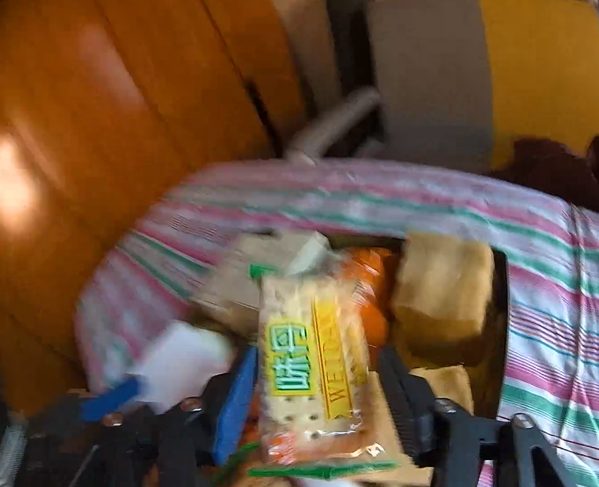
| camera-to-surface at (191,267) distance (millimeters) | 408 |
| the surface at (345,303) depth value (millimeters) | 126 |
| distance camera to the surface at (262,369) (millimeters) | 104 |
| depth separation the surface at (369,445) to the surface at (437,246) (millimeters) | 104 |
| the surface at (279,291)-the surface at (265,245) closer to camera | surface at (279,291) |
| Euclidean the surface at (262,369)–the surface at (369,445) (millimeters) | 52 |
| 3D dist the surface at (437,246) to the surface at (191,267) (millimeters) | 348 |
